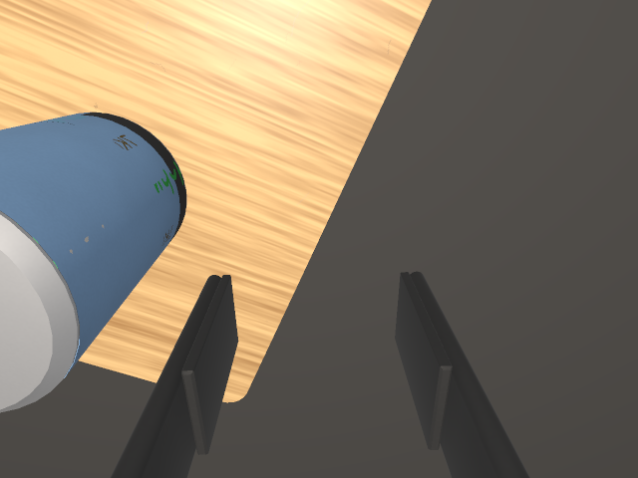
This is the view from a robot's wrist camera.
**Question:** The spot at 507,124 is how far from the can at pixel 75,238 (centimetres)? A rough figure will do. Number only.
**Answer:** 19

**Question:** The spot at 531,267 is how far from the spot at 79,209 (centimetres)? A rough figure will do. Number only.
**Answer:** 22

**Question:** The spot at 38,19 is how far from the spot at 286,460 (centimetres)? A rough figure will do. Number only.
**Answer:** 29

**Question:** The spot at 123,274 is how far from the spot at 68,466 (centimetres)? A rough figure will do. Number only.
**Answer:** 24

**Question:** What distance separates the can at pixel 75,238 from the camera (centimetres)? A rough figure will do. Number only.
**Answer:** 11

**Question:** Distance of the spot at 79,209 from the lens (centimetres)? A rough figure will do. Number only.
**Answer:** 11

